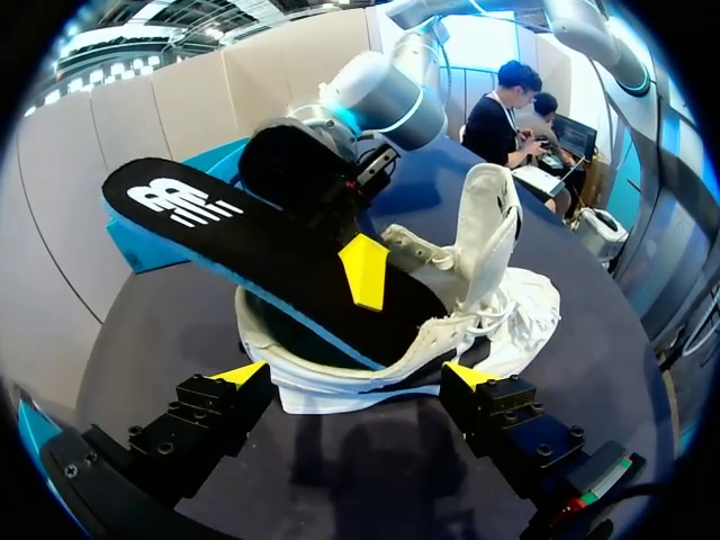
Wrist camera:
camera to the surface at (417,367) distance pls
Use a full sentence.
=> The surface at (417,367) has a depth from the camera of 5.0 inches.
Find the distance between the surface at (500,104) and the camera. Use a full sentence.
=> From where the picture was taken, the surface at (500,104) is about 32.4 inches away.
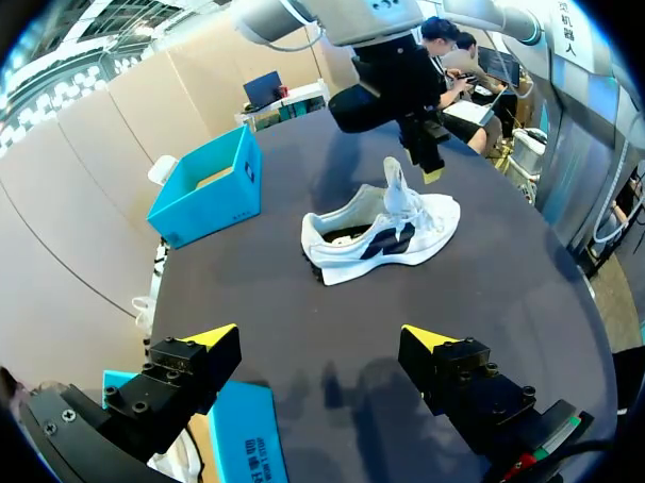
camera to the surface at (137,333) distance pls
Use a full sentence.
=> The surface at (137,333) has a depth from the camera of 44.9 inches.
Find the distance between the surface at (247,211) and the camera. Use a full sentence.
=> From where the picture was taken, the surface at (247,211) is about 21.4 inches away.
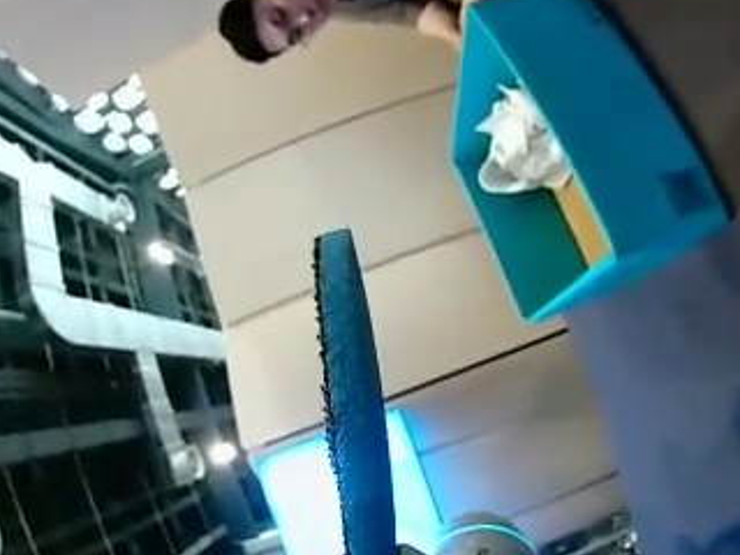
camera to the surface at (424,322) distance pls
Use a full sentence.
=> The surface at (424,322) has a depth from the camera of 83.5 inches.
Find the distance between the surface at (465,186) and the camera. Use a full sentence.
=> From where the picture was taken, the surface at (465,186) is about 30.3 inches away.
